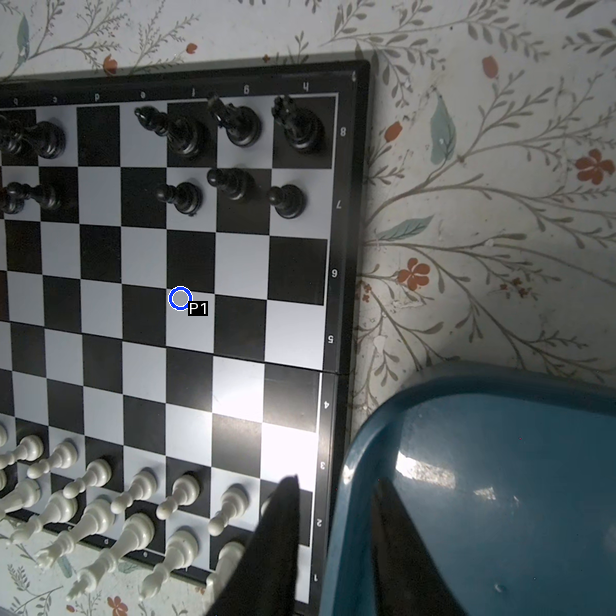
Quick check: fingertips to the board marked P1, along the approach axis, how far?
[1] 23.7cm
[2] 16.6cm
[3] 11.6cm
[3]
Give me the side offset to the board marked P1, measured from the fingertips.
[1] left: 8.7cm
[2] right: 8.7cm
[1]
